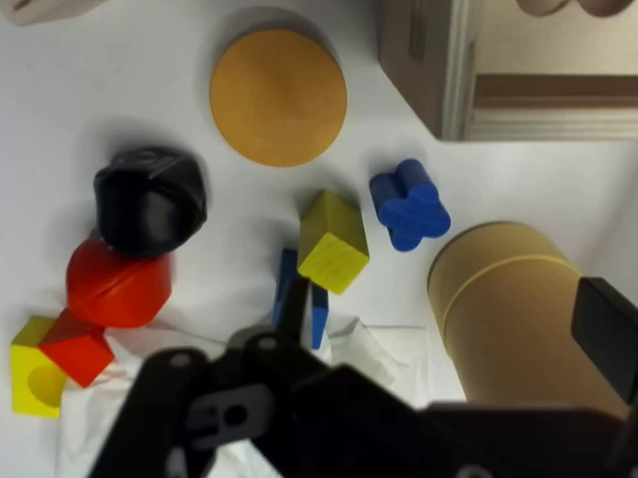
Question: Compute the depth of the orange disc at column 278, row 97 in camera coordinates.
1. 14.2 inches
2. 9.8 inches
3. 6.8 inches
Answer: 2

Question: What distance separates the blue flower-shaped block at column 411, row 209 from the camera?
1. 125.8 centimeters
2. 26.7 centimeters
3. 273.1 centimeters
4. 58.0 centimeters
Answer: 2

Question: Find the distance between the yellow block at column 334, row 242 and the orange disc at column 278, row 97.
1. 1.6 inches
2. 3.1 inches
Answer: 2

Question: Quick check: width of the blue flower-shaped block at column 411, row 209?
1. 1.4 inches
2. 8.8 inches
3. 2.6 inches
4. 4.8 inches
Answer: 1

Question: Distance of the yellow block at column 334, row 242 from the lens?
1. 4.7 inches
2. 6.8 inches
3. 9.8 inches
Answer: 3

